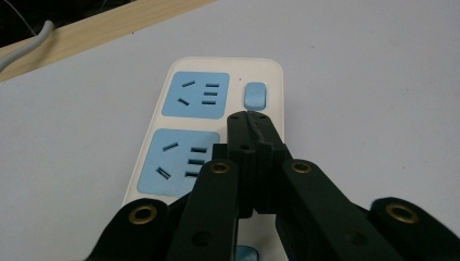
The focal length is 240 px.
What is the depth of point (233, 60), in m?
0.146
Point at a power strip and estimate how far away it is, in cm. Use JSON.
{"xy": [163, 135], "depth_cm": 12.0}
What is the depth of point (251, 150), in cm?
7.8
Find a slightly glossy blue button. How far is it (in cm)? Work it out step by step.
Location: (255, 96)
Edge pixels: (244, 96), (266, 96)
Span in pixels = 266 - 244 = 22 px
Actual span ≈ 1.2 cm
Depth = focal length · actual span / span in pixels = 240 · 1.2 / 22 = 13.1 cm
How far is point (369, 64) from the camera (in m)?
0.175
